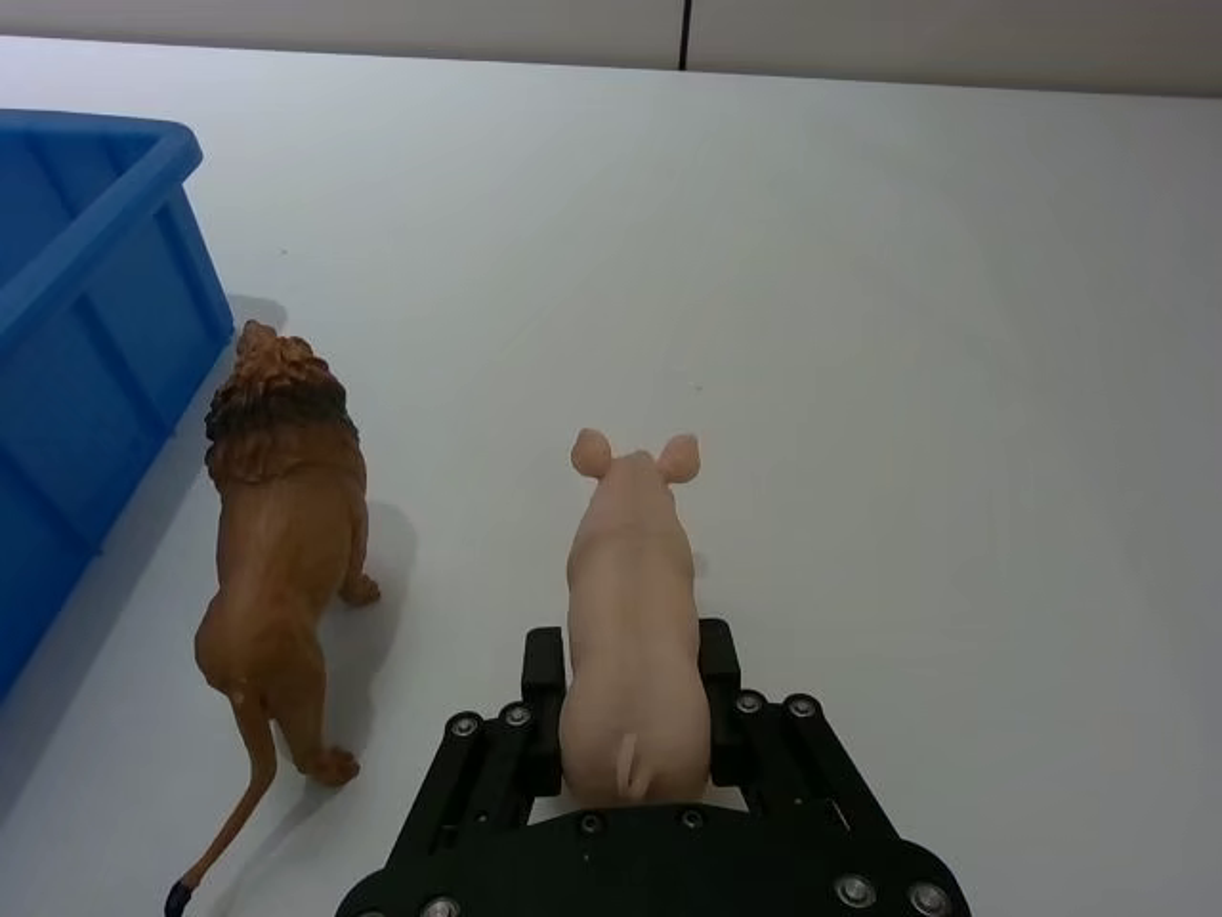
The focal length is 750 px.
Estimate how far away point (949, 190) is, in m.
0.364
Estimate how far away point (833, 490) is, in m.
0.238
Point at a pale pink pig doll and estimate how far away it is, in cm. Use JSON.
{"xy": [634, 595], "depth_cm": 15.4}
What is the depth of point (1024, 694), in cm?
19.3
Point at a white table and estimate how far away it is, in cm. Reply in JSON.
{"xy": [955, 289], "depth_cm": 31.1}
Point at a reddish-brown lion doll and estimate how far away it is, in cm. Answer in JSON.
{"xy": [281, 535], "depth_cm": 15.8}
